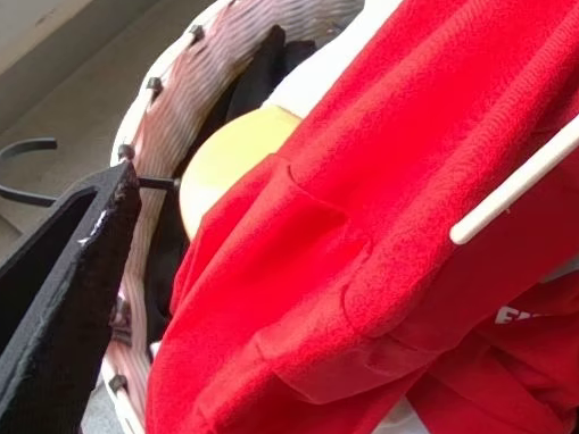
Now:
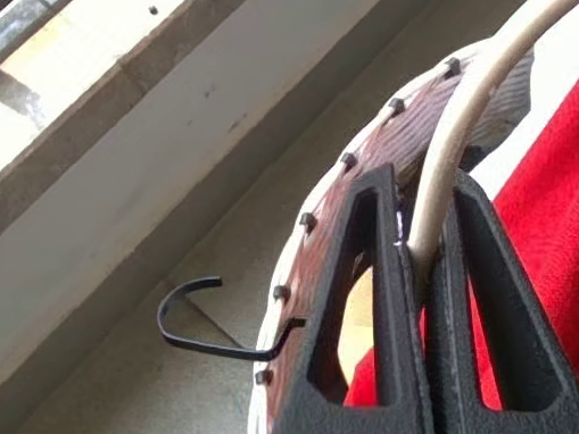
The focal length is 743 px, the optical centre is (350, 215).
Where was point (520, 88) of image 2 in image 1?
out of view
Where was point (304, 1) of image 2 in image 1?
out of view
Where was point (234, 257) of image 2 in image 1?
[35, 159]
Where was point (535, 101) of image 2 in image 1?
[368, 3]
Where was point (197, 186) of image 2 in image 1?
[1, 75]
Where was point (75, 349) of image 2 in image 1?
out of view
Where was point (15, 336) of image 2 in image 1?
out of view
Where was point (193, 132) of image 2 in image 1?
[4, 13]
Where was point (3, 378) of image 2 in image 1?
out of view
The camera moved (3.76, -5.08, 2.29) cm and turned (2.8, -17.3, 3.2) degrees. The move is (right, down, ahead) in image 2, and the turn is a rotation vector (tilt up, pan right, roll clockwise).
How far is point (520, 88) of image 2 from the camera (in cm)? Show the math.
Same point in image 1: out of view, so can't triangulate
Estimated depth ≈ 43.3 cm
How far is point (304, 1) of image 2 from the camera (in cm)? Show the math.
Same point in image 1: out of view, so can't triangulate
Estimated depth ≈ 64.8 cm
